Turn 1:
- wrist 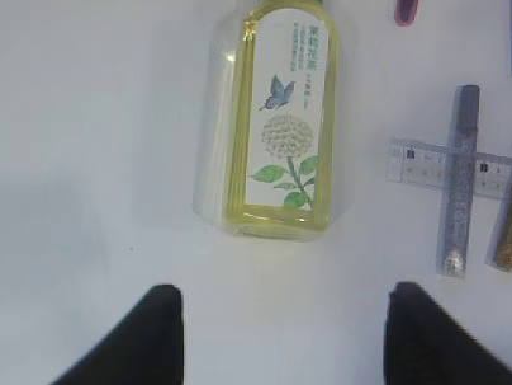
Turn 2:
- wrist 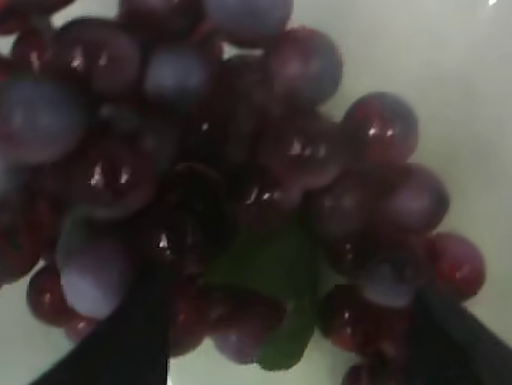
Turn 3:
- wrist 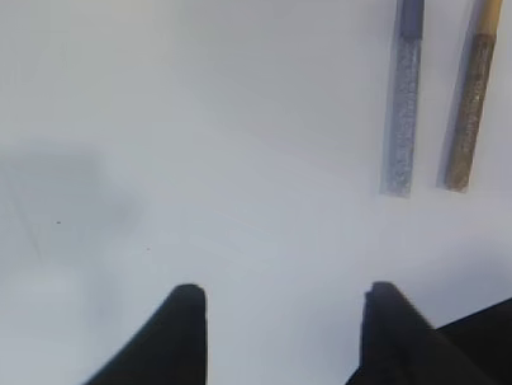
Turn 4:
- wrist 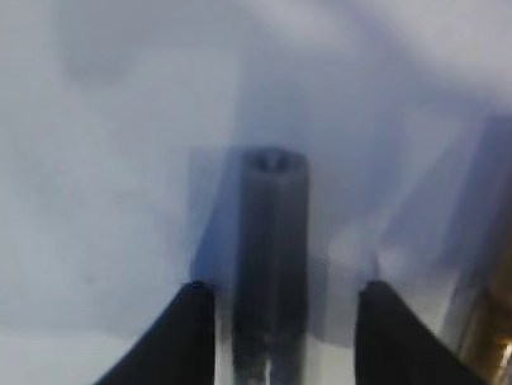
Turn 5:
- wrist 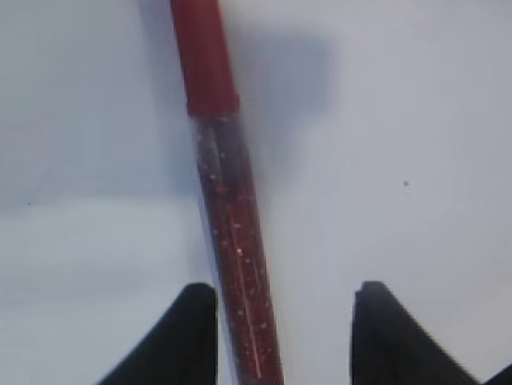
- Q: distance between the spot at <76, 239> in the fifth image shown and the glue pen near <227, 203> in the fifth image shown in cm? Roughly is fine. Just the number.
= 5
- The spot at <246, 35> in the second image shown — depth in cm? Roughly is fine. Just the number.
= 13
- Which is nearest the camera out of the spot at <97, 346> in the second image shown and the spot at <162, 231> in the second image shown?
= spot at <97, 346> in the second image shown
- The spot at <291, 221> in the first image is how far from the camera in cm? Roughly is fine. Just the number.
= 34
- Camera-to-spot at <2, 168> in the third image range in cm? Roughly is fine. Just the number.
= 36
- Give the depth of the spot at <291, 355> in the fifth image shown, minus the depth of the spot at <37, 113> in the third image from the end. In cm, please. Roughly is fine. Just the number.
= -16
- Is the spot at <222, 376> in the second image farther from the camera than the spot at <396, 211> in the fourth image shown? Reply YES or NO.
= YES
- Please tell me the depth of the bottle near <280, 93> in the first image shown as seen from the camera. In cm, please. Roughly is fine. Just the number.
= 35
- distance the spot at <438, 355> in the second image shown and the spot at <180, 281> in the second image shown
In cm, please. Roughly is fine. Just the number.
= 6
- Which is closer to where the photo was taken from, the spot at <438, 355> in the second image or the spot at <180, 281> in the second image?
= spot at <438, 355> in the second image
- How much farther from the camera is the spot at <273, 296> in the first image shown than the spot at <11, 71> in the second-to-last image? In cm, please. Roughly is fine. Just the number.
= 28
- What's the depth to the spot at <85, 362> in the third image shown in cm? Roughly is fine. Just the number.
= 36
